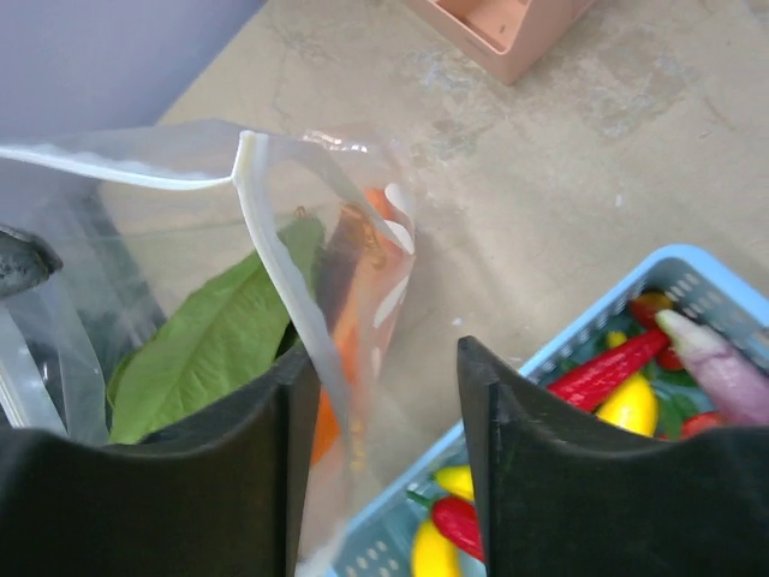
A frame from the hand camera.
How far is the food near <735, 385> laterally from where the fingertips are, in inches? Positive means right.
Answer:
7.8
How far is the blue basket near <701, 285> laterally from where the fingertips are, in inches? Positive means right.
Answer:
6.8
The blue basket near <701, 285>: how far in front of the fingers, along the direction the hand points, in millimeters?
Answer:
85
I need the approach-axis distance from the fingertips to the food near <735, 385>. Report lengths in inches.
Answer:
1.8
